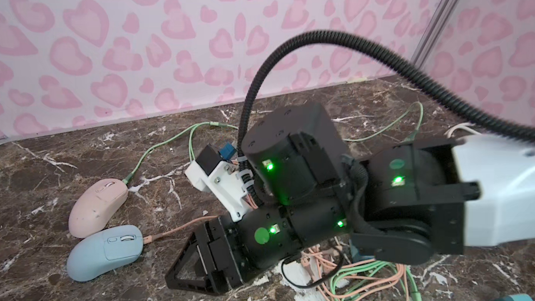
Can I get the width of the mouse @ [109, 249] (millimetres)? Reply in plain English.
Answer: The width of the mouse @ [109, 249] is 57 millimetres.
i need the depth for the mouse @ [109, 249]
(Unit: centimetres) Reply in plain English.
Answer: Looking through the camera, the mouse @ [109, 249] is about 38.1 centimetres away.
